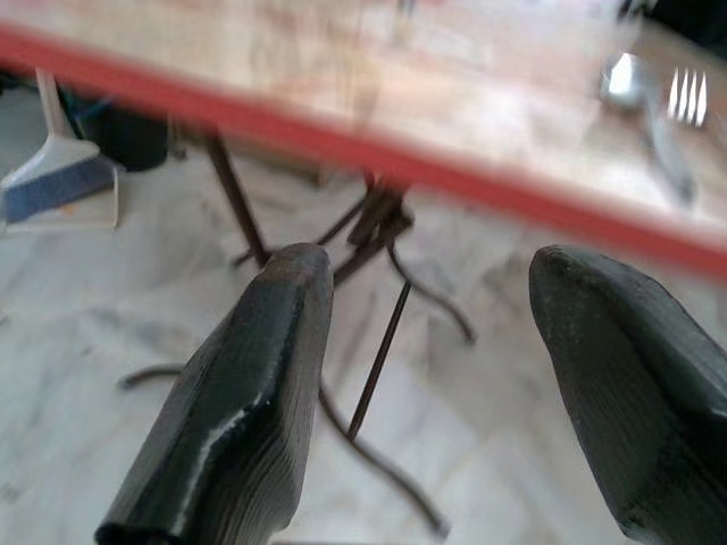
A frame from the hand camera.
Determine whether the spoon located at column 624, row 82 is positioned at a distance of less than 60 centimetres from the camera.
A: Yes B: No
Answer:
A: Yes
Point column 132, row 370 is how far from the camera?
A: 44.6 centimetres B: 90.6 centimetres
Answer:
B: 90.6 centimetres
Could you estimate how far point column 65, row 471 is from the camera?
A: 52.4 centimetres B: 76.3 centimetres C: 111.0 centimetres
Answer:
B: 76.3 centimetres
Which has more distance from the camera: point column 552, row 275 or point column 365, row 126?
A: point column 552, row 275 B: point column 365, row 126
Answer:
B: point column 365, row 126
